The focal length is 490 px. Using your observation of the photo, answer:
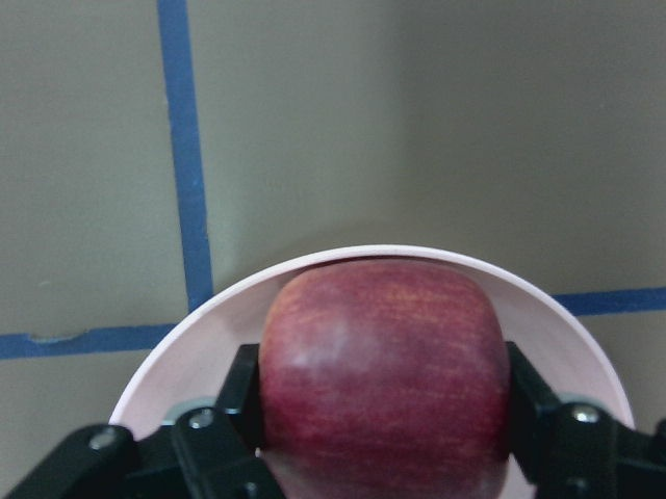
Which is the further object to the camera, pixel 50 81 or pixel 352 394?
pixel 50 81

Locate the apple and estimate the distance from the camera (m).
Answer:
[384, 375], 0.121 m

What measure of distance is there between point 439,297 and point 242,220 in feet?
0.267

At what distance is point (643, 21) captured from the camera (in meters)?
0.179

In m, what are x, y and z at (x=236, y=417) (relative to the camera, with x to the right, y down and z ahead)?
(-0.024, 0.039, 0.110)

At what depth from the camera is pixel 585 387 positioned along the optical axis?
0.602 feet

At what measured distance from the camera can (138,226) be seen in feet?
0.579

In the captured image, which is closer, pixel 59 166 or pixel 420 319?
pixel 420 319

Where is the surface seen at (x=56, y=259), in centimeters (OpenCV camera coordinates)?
(-10.3, 0.4, 17.6)

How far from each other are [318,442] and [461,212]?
10.4 centimetres

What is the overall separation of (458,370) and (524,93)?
11.2 cm

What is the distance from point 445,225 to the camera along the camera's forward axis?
0.186 m

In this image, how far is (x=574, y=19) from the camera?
0.177m

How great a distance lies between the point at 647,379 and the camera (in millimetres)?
205

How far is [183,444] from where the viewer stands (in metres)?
0.100

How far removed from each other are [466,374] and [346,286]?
0.128ft

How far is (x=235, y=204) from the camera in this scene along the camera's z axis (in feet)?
0.584

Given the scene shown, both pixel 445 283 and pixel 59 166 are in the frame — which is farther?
pixel 59 166
